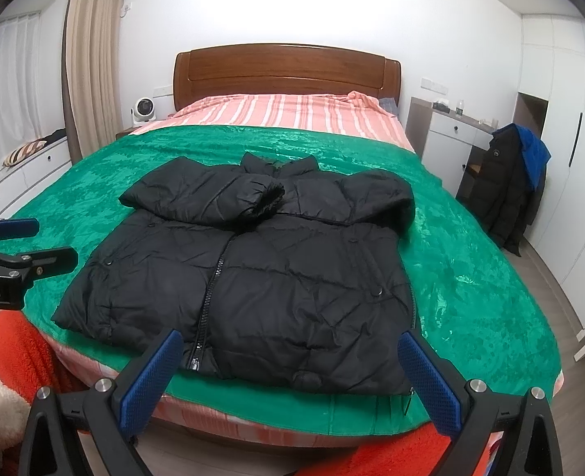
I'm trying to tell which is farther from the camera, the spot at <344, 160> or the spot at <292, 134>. spot at <292, 134>
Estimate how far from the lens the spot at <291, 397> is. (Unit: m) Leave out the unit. 0.24
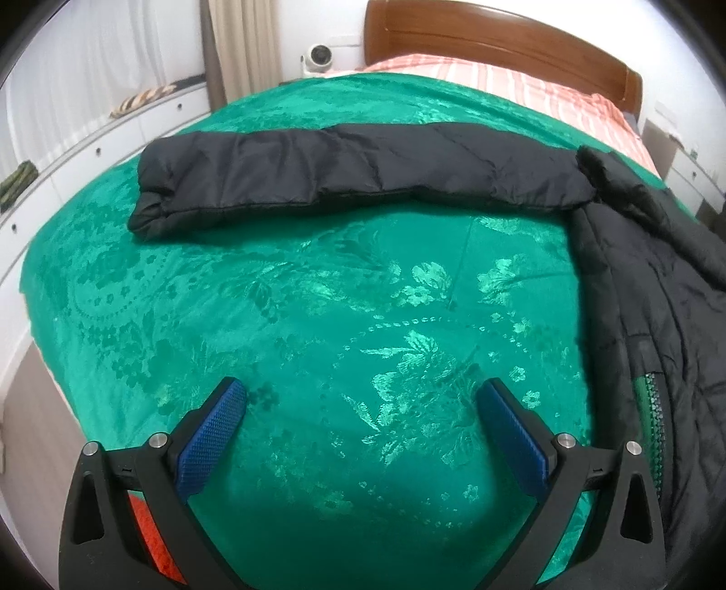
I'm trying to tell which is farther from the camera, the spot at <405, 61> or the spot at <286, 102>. spot at <405, 61>
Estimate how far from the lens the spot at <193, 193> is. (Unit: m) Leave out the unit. 0.17
